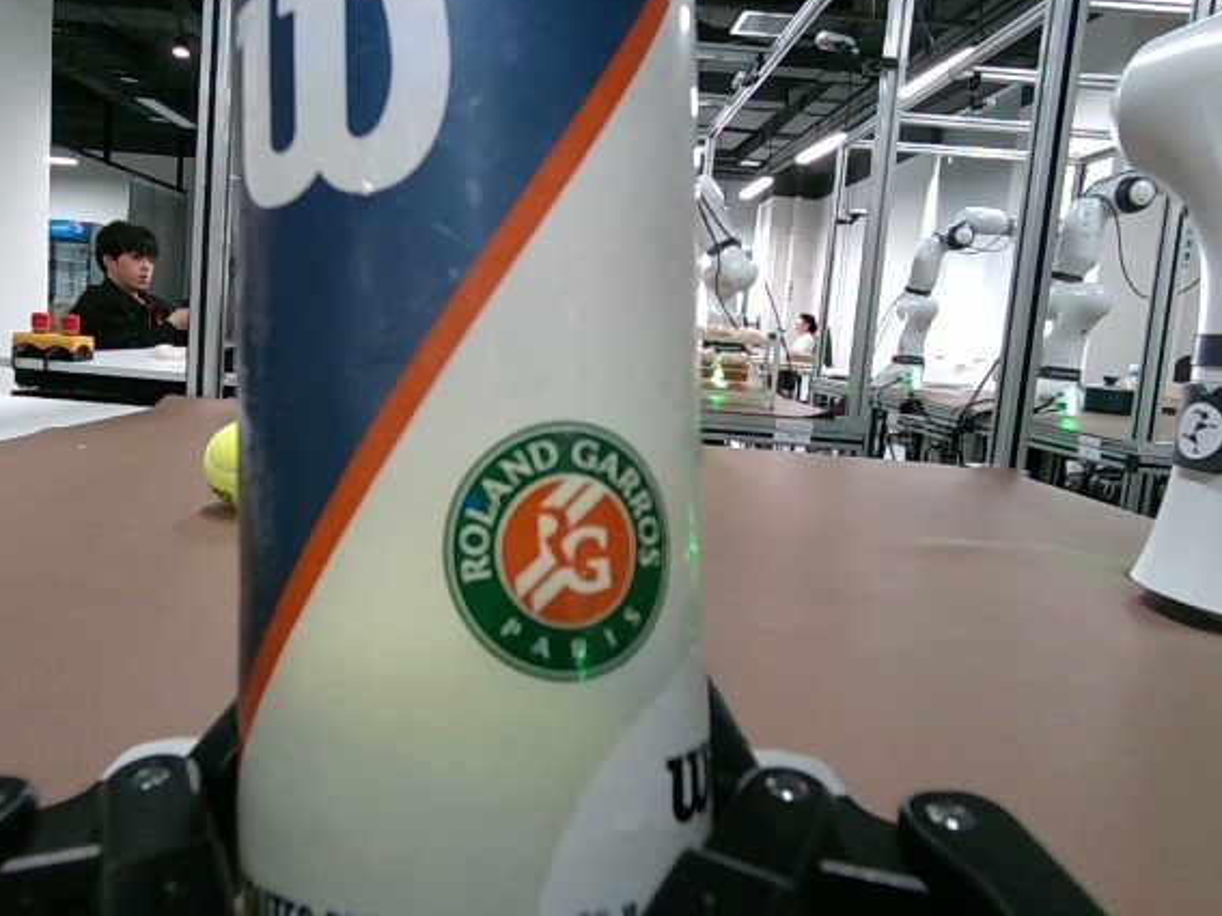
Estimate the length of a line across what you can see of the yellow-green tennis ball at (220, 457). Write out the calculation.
Actual span ≈ 5.2 cm
Edge pixels: (220, 429), (220, 501)
Span in the image = 501 − 429 = 72 px
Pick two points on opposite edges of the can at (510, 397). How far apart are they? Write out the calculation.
Actual span ≈ 5.6 cm
Edge pixels: (242, 400), (695, 395)
Span in the image = √((695 − 242)² + (400 − 395)²) = 453 px
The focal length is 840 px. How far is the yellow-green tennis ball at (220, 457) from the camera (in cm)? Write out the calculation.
Depth = focal length × actual span ÷ span in the image = 840 × 5.2 ÷ 72 = 60.7 cm
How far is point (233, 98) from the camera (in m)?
0.109
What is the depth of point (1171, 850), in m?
0.275
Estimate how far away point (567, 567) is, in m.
0.093
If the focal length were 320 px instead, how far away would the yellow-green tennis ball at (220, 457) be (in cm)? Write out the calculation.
Depth = focal length × actual span ÷ span in the image = 320 × 5.2 ÷ 72 = 23.1 cm
